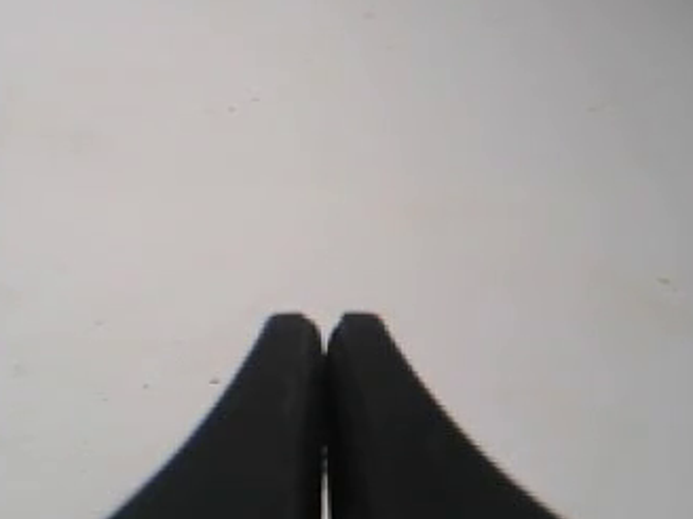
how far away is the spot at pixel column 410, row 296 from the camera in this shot Approximately 39.8 centimeters.
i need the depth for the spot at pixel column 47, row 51 54.0 centimeters or so.
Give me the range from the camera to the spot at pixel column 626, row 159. It's 46.9 centimeters away.
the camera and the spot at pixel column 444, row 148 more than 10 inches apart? Yes
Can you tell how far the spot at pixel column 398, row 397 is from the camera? Maybe 9.7 centimeters.
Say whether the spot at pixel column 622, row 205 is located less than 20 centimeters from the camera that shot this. No
